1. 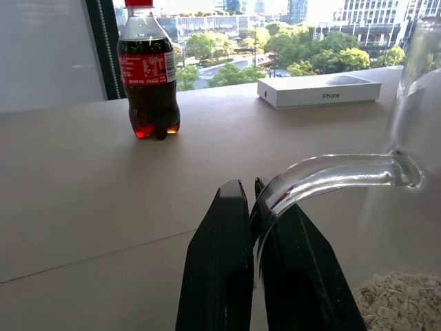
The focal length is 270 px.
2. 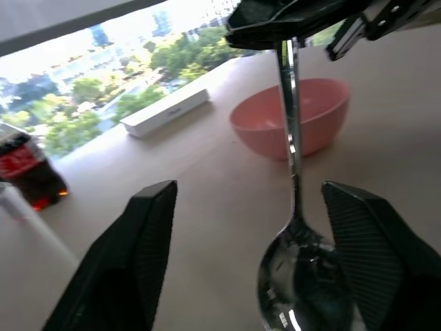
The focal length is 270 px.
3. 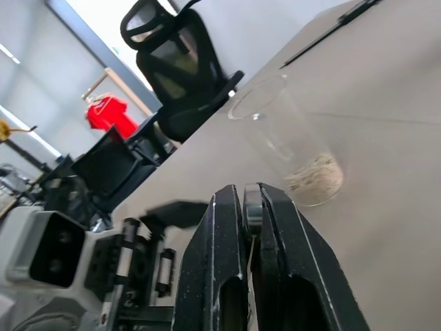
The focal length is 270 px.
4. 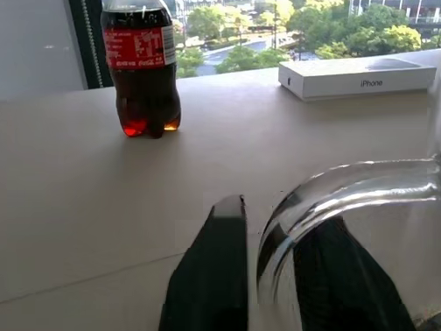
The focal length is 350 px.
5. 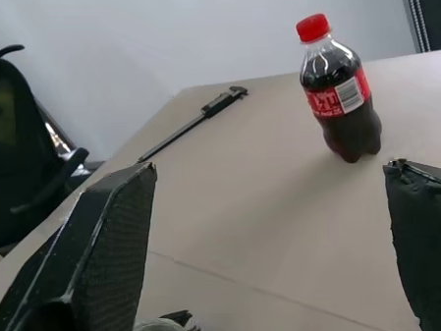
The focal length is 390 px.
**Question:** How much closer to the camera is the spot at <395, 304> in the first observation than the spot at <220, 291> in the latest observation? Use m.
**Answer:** 0.231 meters

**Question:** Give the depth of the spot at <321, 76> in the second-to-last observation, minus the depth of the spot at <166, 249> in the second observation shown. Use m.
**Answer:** 0.354 meters

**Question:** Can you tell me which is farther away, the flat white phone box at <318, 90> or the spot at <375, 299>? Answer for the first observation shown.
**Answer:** the flat white phone box at <318, 90>

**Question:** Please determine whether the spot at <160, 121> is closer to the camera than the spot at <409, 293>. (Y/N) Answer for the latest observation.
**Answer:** N

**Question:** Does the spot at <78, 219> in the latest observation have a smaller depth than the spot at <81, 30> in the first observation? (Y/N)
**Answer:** Y

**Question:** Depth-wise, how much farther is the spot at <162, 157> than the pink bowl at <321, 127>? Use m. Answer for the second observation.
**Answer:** 0.178 meters

